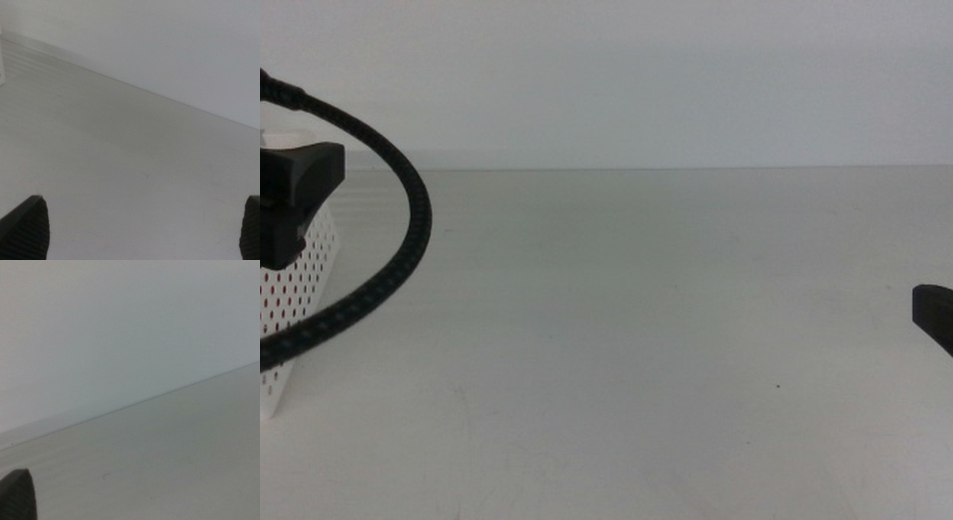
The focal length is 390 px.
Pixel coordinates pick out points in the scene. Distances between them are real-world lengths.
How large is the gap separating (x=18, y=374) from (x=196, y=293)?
0.271m

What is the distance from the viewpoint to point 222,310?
0.574 metres

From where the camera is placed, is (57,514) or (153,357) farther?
(153,357)

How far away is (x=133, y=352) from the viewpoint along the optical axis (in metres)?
0.570

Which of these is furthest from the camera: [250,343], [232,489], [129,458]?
[250,343]

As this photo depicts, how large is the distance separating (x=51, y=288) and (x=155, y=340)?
16.4 centimetres

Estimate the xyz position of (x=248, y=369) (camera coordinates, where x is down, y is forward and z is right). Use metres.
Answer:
(-0.034, 0.646, 0.199)

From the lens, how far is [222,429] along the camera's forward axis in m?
0.563

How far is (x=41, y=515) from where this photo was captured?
0.514m

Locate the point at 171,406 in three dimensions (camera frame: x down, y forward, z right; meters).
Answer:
(0.027, 0.616, 0.066)

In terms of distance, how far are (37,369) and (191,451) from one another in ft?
0.799

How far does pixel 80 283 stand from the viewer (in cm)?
50.2

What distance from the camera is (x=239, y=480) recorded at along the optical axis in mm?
494

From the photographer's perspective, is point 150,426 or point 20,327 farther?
point 150,426

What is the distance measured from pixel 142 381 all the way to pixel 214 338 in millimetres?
131

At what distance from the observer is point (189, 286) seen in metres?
0.536

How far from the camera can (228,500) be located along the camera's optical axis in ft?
1.557

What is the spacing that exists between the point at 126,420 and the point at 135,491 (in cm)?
13.2

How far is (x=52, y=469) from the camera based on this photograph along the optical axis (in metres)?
0.568

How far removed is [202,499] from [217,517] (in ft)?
0.108

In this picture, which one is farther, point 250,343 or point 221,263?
point 250,343

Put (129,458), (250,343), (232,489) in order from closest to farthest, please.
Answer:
(232,489)
(129,458)
(250,343)

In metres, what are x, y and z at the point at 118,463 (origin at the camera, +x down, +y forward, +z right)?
(0.106, 0.554, -0.016)
